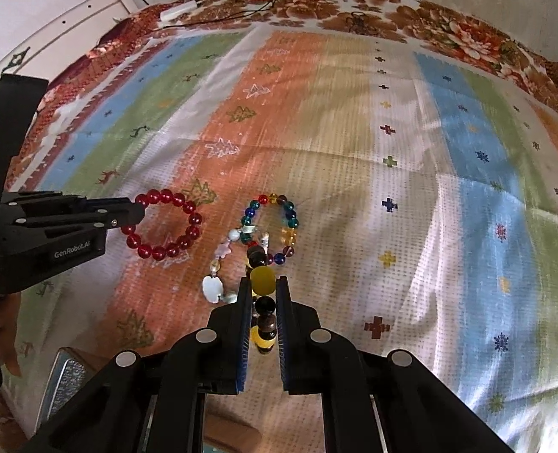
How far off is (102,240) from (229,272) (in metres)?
0.111

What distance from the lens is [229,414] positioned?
0.153 m

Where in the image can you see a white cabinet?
(56, 33)

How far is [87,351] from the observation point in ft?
0.567

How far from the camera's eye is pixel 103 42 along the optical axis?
0.618 m

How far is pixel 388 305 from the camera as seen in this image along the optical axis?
0.621 feet

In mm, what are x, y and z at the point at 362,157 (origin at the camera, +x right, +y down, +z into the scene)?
(91, -75, 266)

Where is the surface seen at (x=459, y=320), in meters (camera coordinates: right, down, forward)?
(0.156, 0.081, 0.174)

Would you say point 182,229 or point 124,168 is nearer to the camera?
point 182,229

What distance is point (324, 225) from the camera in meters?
0.230

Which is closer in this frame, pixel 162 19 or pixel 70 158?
pixel 70 158

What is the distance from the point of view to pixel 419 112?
30.6 centimetres

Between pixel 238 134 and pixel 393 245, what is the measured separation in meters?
0.217

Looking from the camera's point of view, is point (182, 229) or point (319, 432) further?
point (182, 229)

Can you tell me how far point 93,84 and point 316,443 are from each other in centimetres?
80.0

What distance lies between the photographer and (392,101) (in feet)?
1.046

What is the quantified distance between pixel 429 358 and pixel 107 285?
29.0cm

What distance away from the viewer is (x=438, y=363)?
157 mm
